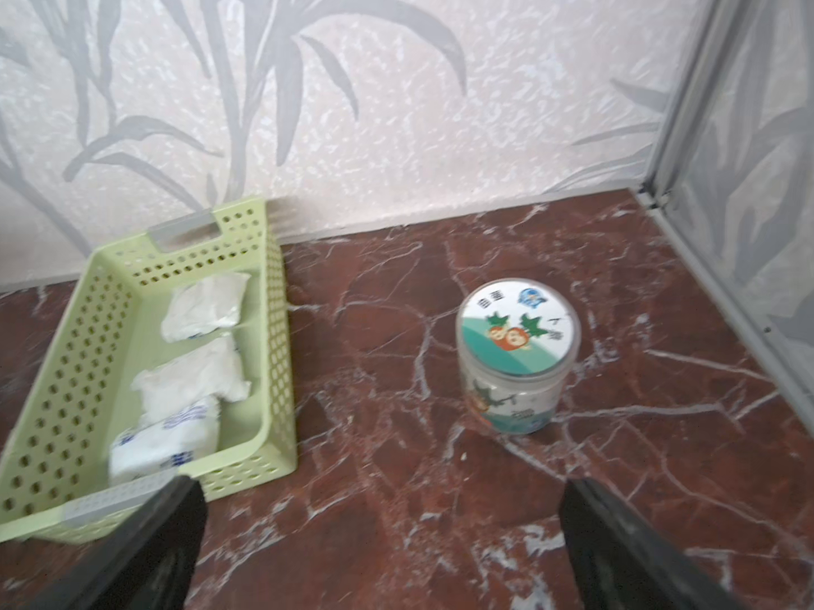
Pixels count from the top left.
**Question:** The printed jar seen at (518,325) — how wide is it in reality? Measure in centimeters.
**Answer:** ~7.8 centimeters

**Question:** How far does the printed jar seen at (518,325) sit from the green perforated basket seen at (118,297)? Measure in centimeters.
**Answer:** ~46.0 centimeters

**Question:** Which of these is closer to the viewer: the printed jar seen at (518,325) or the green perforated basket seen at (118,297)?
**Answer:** the printed jar

